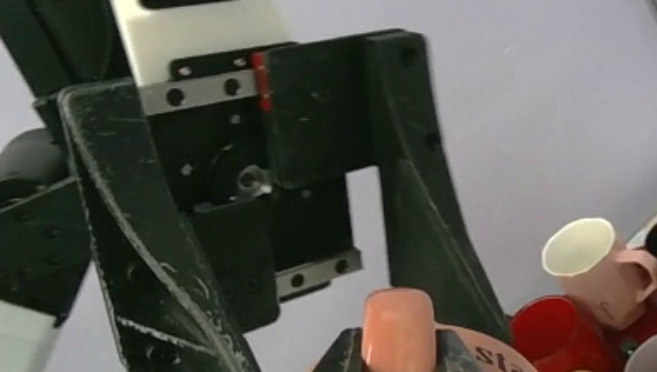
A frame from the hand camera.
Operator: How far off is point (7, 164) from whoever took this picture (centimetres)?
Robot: 33.5 cm or so.
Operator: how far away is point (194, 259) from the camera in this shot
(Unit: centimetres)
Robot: It's roughly 21.8 cm from the lens.
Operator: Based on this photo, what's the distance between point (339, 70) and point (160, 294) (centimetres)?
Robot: That's roughly 10.0 cm.
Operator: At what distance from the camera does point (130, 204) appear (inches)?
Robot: About 8.7 in from the camera.
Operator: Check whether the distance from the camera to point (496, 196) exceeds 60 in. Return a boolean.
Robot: False
